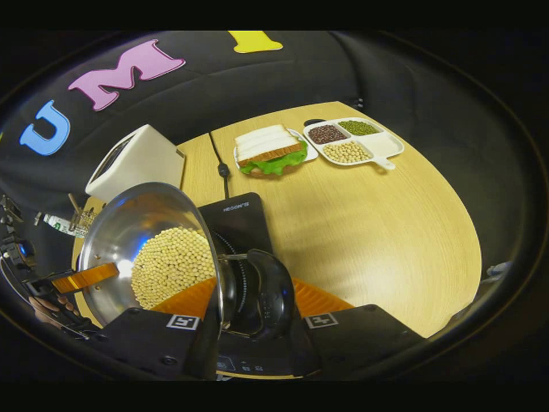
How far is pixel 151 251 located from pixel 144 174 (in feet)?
0.46

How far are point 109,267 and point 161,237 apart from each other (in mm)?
121

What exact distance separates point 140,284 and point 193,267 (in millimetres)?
105

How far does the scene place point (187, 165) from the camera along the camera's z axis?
352 millimetres

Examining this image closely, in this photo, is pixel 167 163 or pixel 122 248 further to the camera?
pixel 167 163

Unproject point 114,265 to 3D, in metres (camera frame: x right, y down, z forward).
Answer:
(-0.249, 0.101, 0.161)

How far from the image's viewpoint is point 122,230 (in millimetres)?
182

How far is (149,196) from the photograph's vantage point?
6.94 inches

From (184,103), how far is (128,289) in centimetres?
64.9

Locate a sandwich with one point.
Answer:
(269,151)

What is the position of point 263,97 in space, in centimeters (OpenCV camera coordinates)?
(-1.7, -45.2, 50.1)

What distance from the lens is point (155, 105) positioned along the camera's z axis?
394 millimetres

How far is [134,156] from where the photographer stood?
191mm

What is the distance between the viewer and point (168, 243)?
0.632ft

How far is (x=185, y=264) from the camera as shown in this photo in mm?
174

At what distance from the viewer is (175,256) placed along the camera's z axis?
182mm

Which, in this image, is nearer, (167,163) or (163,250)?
(163,250)

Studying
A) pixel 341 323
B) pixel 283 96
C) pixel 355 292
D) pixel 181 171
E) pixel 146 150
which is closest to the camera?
pixel 341 323
